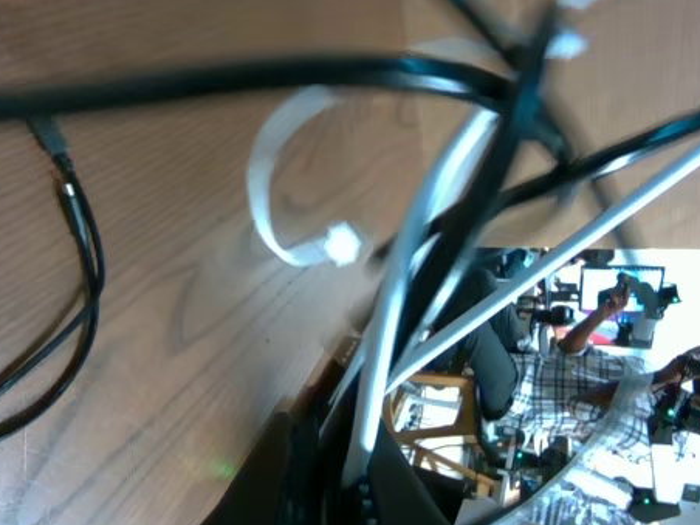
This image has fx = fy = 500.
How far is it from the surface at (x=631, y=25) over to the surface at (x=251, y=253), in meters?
roughly 0.548 m
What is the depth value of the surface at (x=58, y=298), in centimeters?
roughly 26.1 cm
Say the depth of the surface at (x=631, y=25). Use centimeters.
roughly 62.3 cm
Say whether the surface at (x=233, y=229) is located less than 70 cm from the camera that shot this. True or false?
true
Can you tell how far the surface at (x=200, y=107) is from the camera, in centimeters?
roughly 35.3 cm
